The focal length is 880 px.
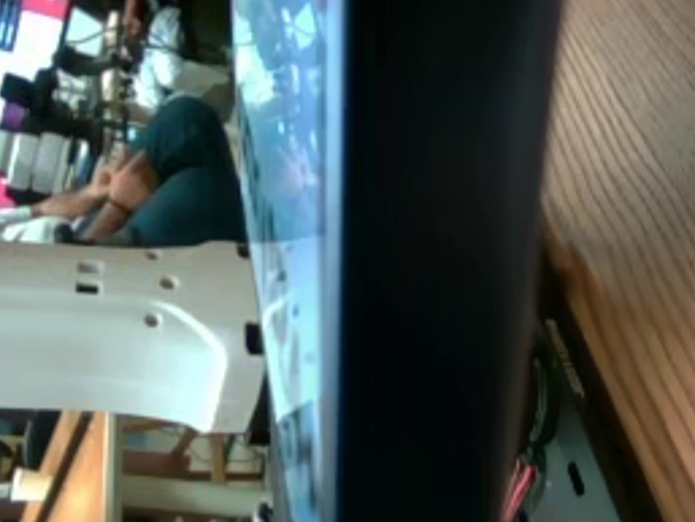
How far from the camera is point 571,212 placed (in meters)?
0.457

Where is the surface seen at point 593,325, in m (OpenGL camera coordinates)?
(0.118, -0.031, -0.422)

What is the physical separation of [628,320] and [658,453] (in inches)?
2.47

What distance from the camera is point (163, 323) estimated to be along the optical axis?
0.327 m

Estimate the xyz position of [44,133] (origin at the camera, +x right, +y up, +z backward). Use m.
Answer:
(-1.071, 0.450, -3.075)

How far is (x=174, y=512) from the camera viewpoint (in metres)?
2.077

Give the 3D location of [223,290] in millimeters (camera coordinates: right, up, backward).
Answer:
(-49, -12, -345)

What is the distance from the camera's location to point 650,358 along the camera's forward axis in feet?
1.260

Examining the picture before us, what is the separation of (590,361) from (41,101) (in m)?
2.930

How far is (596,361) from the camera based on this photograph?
417 mm

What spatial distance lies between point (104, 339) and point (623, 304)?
0.764 ft

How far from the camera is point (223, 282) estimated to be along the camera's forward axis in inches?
13.68

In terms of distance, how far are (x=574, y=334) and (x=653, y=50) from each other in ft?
0.470

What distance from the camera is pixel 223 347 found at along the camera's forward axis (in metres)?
0.330

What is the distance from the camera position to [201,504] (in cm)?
212.7

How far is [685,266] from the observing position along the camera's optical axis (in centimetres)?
37.7
